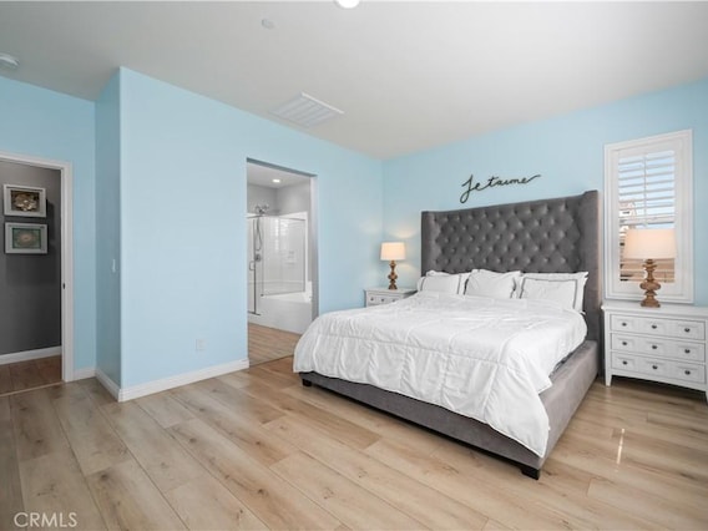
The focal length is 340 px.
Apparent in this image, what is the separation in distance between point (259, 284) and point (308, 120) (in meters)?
3.43

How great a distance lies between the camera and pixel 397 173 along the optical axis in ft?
16.7

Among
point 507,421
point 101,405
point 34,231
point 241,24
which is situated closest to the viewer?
point 507,421

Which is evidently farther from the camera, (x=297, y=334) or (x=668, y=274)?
(x=297, y=334)

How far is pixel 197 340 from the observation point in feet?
10.6

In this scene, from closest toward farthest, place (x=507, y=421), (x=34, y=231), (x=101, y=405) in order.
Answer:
(x=507, y=421), (x=101, y=405), (x=34, y=231)

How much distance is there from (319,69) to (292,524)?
300 cm

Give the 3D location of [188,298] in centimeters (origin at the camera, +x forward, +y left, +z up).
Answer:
(318, 150, -30)

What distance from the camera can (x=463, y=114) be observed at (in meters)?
3.55

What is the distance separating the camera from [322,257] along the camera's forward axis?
437 cm

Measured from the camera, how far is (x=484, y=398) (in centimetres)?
178

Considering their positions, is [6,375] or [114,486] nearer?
[114,486]

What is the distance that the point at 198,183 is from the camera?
3243 millimetres

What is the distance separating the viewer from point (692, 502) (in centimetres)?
146

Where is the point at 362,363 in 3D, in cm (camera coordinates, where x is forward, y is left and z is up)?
(245, -7, -71)

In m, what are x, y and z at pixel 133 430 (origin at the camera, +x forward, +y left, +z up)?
(2.30, 1.44, -1.08)

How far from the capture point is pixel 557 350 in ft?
7.23

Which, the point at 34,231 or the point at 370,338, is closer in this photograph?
the point at 370,338

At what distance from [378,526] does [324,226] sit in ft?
11.2

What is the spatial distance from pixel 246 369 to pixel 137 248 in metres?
1.53

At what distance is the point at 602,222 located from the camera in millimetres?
3255

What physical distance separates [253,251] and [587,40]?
5493 millimetres

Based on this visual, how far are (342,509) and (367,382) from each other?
3.04ft
